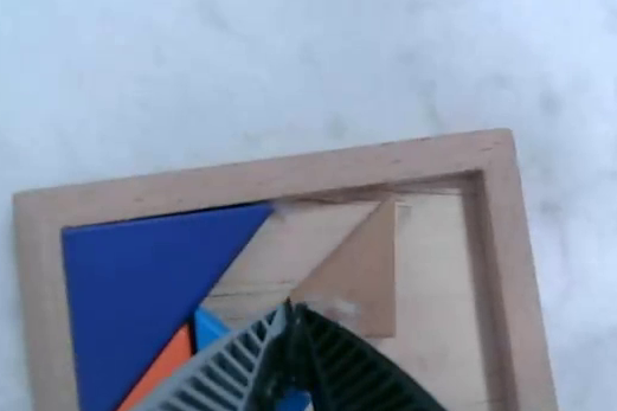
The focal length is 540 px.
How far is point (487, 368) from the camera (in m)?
0.12
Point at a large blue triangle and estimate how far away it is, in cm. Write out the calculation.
Location: (145, 286)
Opposite edges: (65, 229), (181, 325)
Apparent size = √((181 - 65)² + (325 - 229)²) = 151 px
Real size ≈ 3.1 cm
Depth = focal length × real size / apparent size = 540 × 3.1 / 151 = 11.1 cm
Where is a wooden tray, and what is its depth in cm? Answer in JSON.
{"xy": [264, 171], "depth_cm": 11.7}
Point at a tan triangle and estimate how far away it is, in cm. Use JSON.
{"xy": [359, 278], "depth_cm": 12.2}
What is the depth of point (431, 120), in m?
0.13
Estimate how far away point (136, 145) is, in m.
0.12
